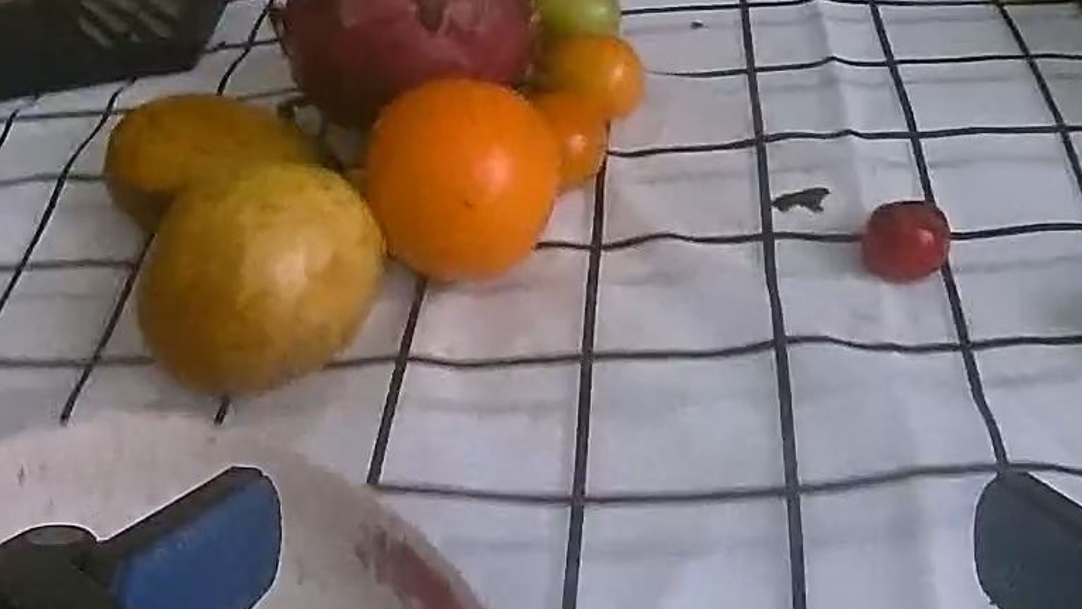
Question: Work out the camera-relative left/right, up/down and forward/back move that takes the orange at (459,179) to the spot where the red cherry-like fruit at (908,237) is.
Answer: 112 mm to the right, 14 mm down and 7 mm forward

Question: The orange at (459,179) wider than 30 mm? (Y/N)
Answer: Y

